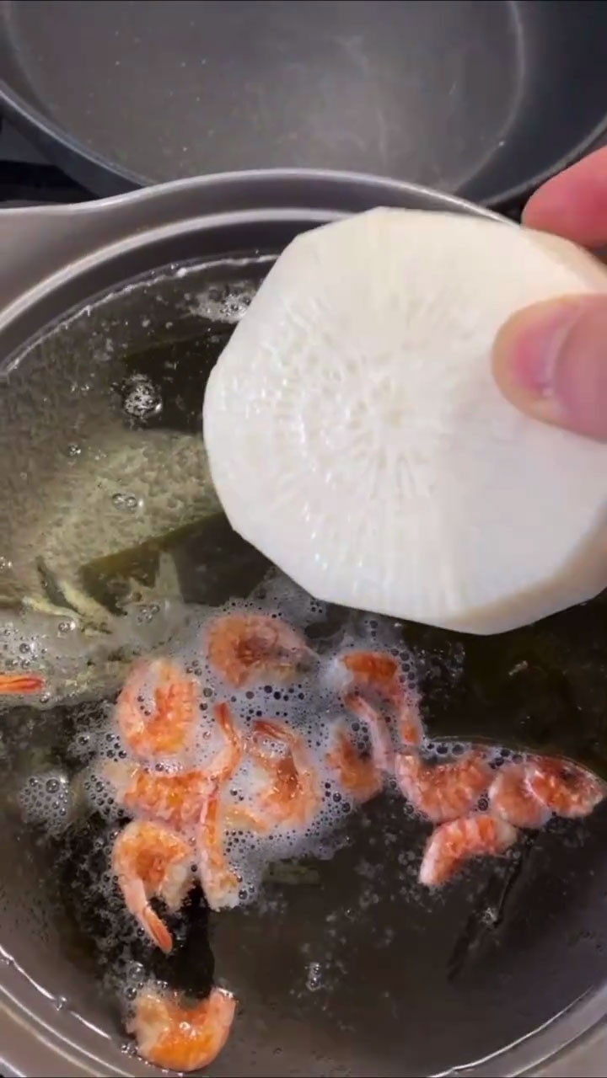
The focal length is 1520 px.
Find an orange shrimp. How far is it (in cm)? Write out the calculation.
Location: (153, 873)
Opposite edges: (145, 820), (163, 950)
Apparent size = √((163 − 145)² + (950 − 820)²) = 131 px
Actual size ≈ 3.1 cm
Depth = focal length × actual size ÷ apparent size = 1520 × 3.1 ÷ 131 = 36.0 cm
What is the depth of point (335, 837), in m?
0.368
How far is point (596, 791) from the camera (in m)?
0.377
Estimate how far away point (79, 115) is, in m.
0.481
